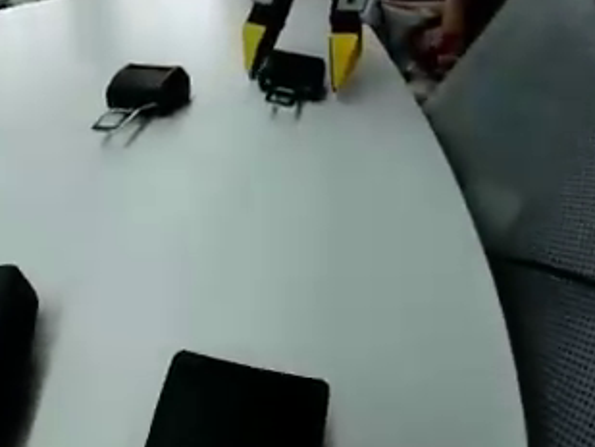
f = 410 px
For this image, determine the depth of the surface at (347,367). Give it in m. 0.150
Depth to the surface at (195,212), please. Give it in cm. 19.5
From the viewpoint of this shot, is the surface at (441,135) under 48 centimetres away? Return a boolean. True
